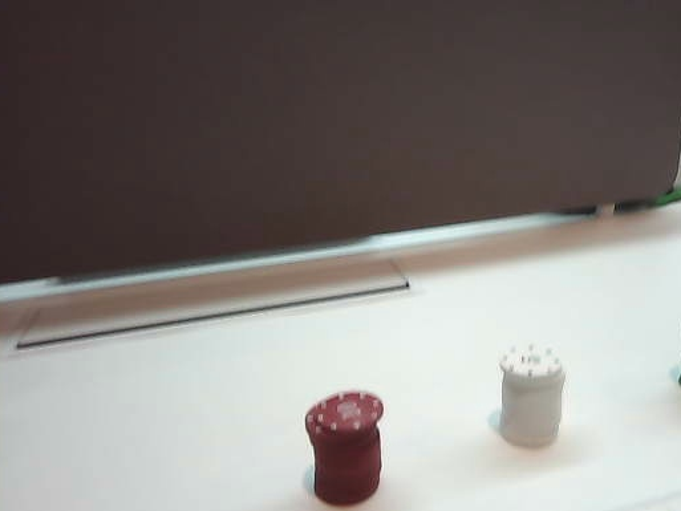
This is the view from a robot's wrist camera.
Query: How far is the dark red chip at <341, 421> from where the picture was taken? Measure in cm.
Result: It's about 32.9 cm away.
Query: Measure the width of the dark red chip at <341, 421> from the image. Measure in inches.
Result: Maybe 1.5 in.
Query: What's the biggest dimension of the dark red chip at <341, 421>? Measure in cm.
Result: Best guess, 6.3 cm.
